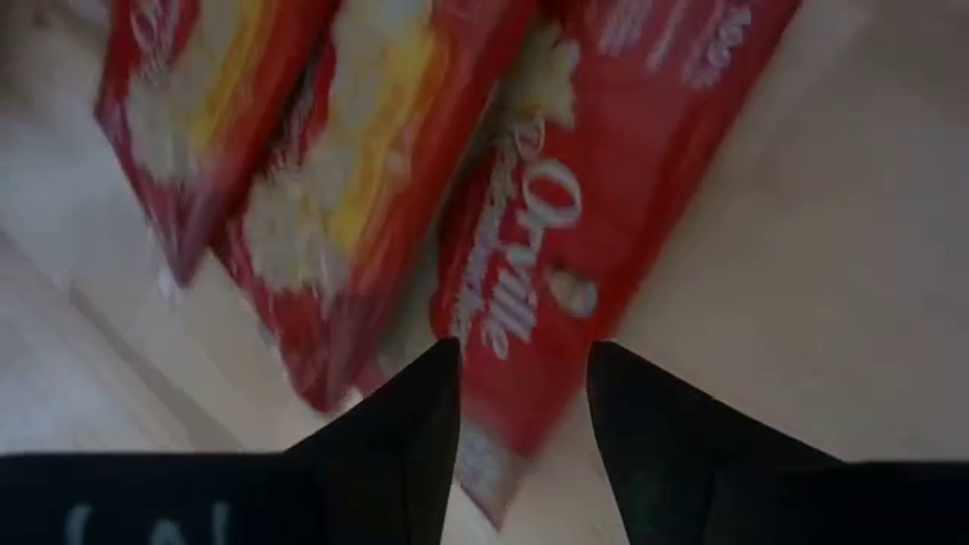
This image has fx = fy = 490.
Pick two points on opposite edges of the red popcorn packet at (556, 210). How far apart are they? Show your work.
Real size ≈ 4.8 cm
Edge pixels: (477, 166), (653, 264)
Size in the image = √((653 − 477)² + (264 − 166)²) = 201 px
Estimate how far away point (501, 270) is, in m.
0.12
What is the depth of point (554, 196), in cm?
11.3
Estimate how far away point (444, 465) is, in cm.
8.2
